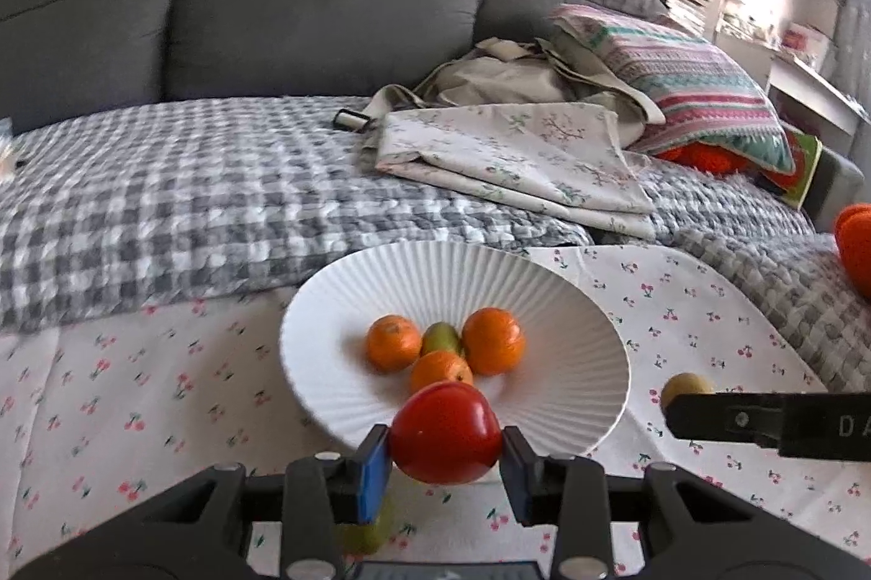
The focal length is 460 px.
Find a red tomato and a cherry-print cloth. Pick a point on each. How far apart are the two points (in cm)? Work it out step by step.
Red tomato: pixel (444, 437), depth: about 13.1 cm
Cherry-print cloth: pixel (81, 420), depth: about 22.4 cm
Offset across the image: about 23.5 cm
Depth offset = 22.4 - 13.1 = 9.3 cm
Distance = sqrt(offset across the image^2 + depth offset^2) = sqrt(23.5^2 + 9.3^2) = 25.3 cm
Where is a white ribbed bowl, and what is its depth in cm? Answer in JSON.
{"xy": [564, 396], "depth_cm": 27.2}
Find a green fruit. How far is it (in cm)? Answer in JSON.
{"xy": [440, 337], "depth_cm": 29.1}
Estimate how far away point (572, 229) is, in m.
0.425
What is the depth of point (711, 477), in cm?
25.8
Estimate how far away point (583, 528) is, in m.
0.072
